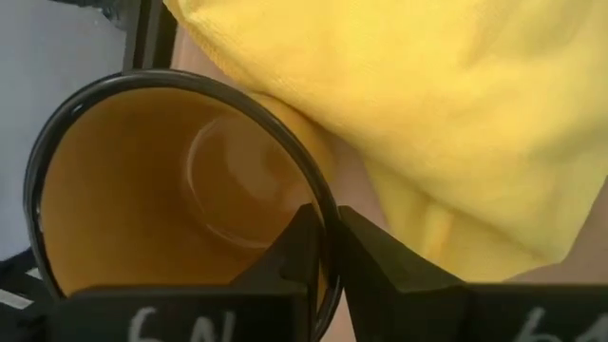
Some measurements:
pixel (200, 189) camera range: 0.159 m
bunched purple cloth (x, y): bunched purple cloth not visible
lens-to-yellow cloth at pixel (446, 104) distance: 0.141 m
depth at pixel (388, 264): 0.064 m
